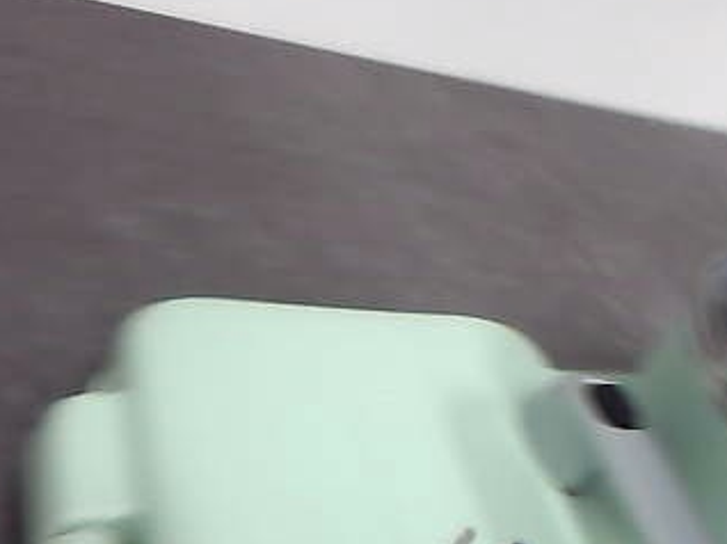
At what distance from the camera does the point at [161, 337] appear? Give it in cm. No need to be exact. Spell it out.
Thirty-five centimetres.
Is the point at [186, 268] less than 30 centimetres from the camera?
No.
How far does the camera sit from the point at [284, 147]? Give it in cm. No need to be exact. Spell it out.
Sixty-four centimetres.
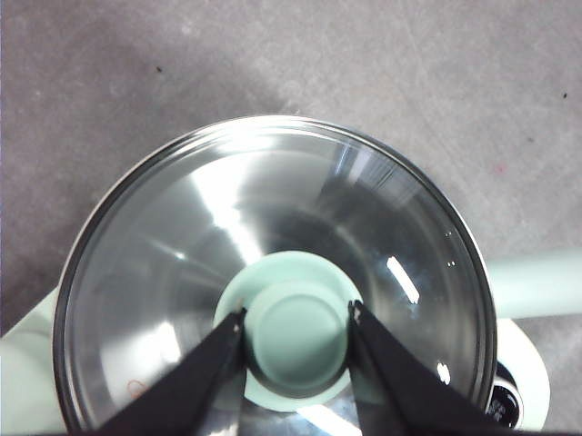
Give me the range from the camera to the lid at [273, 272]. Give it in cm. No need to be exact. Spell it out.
Twelve centimetres.
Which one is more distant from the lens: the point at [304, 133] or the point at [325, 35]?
The point at [325, 35].
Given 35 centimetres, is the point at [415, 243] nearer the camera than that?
Yes.
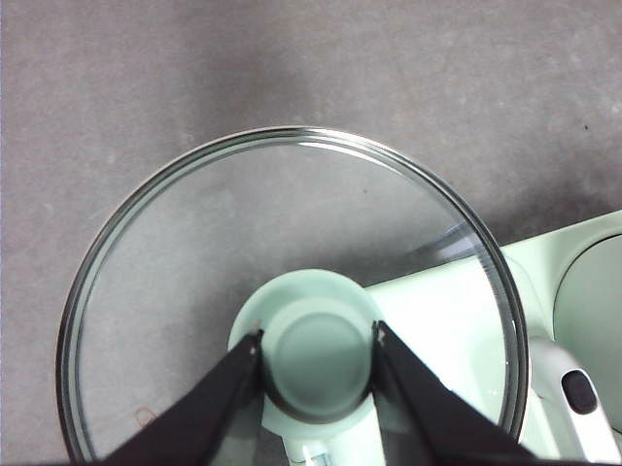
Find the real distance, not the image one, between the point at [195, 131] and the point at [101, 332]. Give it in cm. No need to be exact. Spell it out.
Nineteen centimetres.
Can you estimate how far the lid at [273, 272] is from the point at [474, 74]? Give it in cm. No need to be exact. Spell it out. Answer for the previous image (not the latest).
Thirty centimetres.
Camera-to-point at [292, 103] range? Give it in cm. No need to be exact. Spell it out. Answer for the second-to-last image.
Thirty-two centimetres.
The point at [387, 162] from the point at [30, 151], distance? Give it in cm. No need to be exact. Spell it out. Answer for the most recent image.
Thirty-five centimetres.
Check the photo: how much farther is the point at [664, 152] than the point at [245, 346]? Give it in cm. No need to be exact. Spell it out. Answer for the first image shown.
Forty-eight centimetres.
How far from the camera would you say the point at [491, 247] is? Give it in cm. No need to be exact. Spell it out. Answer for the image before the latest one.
Thirty-one centimetres.
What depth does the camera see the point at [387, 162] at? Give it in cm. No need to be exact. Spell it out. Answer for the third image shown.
Seventeen centimetres.
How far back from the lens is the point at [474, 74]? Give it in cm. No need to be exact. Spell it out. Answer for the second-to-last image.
Thirty-four centimetres.
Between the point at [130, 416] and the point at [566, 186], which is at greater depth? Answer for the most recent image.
The point at [566, 186].
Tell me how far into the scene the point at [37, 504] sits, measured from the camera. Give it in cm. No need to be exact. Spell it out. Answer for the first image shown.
Thirty-two centimetres.
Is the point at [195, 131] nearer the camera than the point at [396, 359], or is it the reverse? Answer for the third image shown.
The point at [396, 359].
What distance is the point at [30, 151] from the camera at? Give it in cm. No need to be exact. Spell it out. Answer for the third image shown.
Thirty-eight centimetres.
